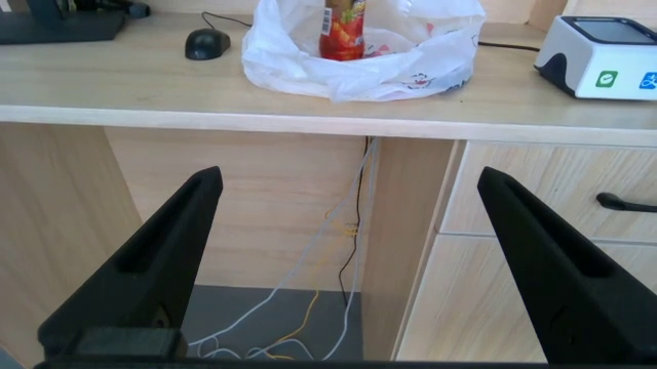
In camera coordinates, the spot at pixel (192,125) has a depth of 34.1cm.
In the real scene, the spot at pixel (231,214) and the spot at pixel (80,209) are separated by 39.5cm, point to point.
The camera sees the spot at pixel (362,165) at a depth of 90.3cm.
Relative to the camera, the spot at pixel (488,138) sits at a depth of 33.9cm.
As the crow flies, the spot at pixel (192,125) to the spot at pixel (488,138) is 29.9cm.
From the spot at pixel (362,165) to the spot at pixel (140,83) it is 59.8cm.
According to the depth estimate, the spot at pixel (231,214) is 108.2cm from the camera.
